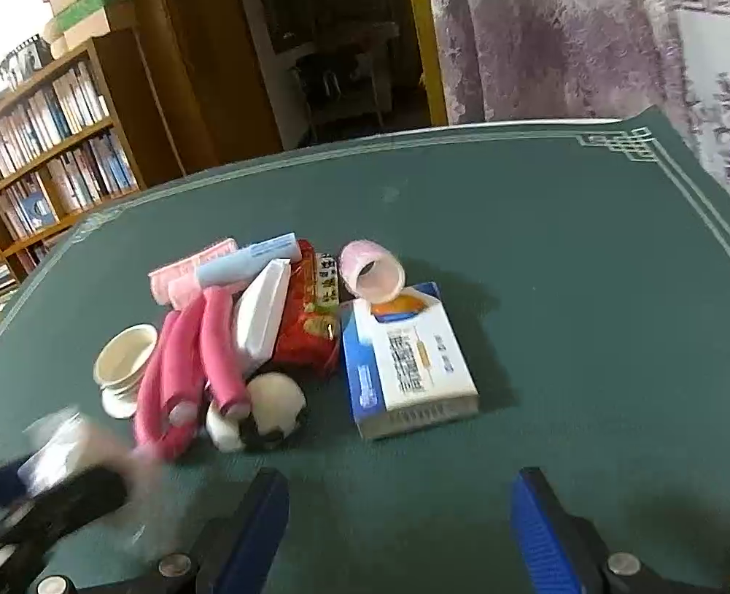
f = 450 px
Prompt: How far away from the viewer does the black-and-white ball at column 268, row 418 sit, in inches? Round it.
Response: approximately 7 inches

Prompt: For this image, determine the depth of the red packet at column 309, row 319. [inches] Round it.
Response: approximately 9 inches

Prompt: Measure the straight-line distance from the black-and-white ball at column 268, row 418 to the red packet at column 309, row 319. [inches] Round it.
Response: approximately 2 inches

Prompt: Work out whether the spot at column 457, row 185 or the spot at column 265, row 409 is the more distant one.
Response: the spot at column 457, row 185

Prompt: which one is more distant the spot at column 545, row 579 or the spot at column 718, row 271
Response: the spot at column 718, row 271

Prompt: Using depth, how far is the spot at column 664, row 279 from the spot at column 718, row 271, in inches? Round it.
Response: approximately 2 inches

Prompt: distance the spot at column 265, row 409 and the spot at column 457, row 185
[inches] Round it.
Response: approximately 10 inches

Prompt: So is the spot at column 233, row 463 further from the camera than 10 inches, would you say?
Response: no

